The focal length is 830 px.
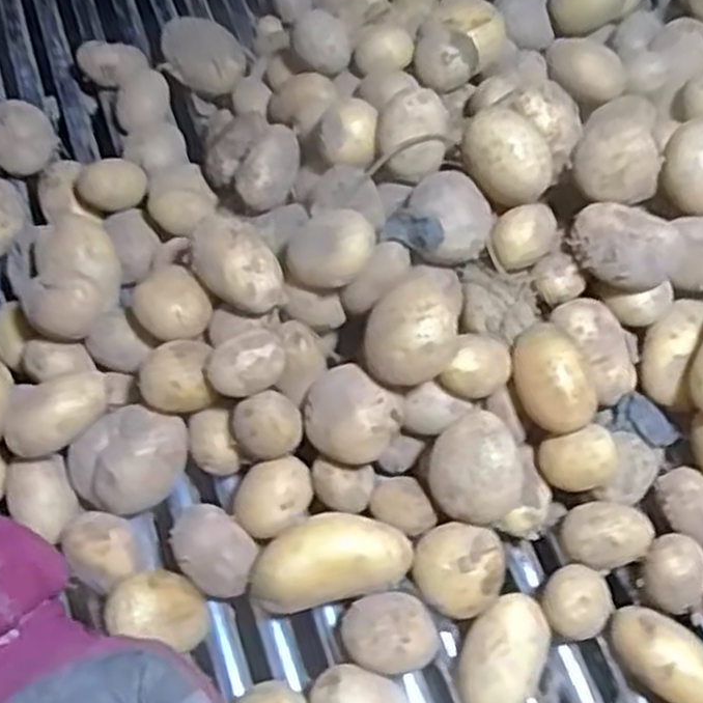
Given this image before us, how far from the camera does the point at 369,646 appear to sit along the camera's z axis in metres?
0.453

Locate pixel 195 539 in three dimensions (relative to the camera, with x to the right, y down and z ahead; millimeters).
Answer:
(-90, 108, 481)

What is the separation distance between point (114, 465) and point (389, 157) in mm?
244

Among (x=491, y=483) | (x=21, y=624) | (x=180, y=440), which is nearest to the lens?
(x=21, y=624)

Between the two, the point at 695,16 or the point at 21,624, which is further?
the point at 695,16

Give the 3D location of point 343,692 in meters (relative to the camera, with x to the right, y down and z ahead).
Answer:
(-0.004, 0.181, 0.446)

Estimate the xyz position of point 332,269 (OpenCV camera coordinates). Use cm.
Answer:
(-1.1, -4.7, 47.1)

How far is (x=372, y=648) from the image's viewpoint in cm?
45.3

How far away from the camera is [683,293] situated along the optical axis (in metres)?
0.523

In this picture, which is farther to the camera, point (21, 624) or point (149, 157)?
point (149, 157)

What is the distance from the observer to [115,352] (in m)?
0.523

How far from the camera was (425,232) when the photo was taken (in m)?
0.477

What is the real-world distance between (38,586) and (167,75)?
429 millimetres

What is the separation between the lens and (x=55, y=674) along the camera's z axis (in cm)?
35.5

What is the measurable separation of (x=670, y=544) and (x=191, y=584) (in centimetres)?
27.6

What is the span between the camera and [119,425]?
502mm

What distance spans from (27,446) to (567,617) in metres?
0.321

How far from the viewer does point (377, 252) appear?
1.582ft

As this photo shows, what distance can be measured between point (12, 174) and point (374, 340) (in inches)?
13.58

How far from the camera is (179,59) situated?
643 mm

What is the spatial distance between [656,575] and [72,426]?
0.345m

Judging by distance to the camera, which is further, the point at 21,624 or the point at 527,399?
the point at 527,399

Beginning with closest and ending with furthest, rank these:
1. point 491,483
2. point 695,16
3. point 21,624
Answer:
point 21,624 → point 491,483 → point 695,16
